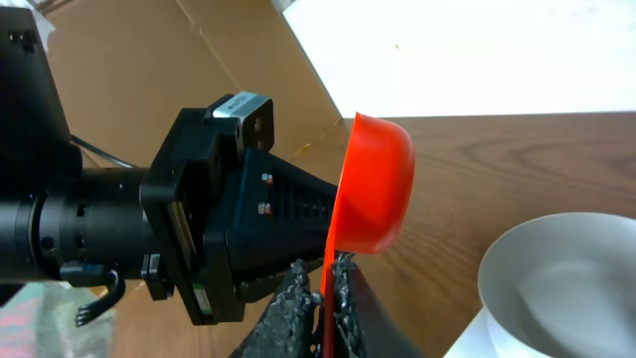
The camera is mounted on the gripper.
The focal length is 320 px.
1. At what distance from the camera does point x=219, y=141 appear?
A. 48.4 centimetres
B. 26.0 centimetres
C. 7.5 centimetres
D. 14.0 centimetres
D
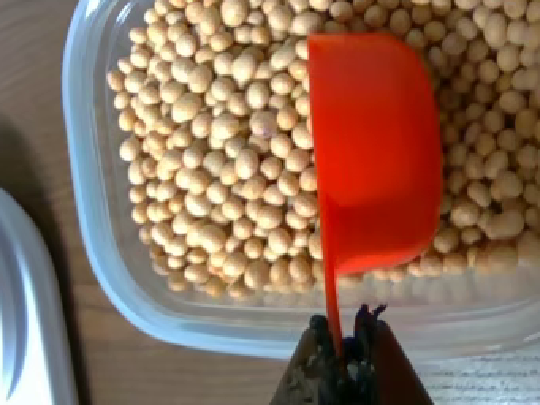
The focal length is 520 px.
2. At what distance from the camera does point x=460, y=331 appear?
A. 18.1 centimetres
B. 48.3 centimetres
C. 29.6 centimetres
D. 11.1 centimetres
D
